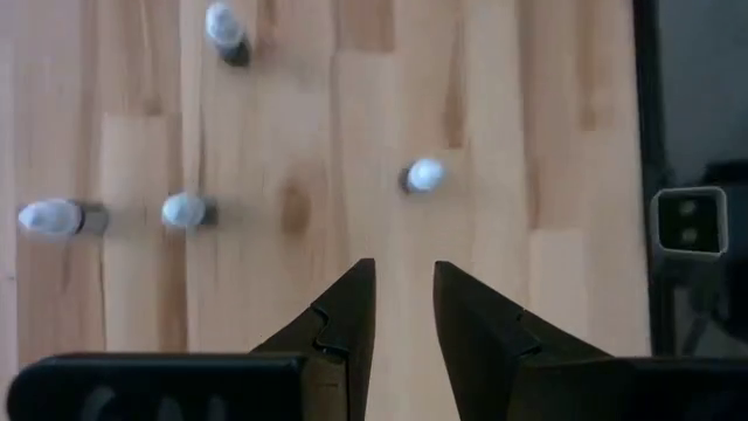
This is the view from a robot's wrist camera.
gripper translation to the loose food coloring bottles at (423, 176) - Right by 0.02 m, up by 0.00 m, forward by 0.11 m
